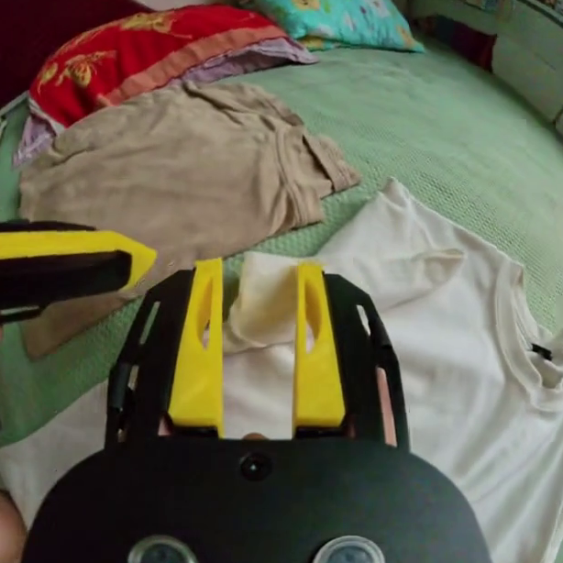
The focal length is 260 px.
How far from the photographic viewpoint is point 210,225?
219mm

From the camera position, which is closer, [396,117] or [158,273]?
[158,273]

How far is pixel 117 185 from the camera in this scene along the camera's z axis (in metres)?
0.224

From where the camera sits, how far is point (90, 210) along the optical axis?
215mm

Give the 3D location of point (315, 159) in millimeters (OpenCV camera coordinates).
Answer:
(38, -131, 257)

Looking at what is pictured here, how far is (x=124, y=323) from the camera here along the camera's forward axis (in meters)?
0.199

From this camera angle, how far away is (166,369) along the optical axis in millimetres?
69

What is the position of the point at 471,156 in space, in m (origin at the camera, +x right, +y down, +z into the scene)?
(0.322, -0.204, 0.332)

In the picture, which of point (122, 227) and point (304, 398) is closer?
point (304, 398)

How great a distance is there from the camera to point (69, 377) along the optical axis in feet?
0.587

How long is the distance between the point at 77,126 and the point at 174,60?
0.258m

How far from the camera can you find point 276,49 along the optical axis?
41.5 cm

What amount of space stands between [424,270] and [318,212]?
4.49 inches

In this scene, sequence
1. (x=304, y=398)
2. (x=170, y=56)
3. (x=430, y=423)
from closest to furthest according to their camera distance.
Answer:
(x=304, y=398), (x=430, y=423), (x=170, y=56)

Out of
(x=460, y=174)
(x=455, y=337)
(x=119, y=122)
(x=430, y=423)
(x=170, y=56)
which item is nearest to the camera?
(x=430, y=423)

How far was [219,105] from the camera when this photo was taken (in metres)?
0.291

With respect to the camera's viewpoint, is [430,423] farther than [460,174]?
No

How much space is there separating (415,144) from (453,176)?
7.8 centimetres

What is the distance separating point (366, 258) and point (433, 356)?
0.334 ft

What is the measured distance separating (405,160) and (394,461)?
0.358m

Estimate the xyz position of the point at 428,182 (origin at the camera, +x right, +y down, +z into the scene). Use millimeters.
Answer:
(191, -124, 286)

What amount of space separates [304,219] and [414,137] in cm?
27.4

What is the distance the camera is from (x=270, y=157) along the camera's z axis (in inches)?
9.53
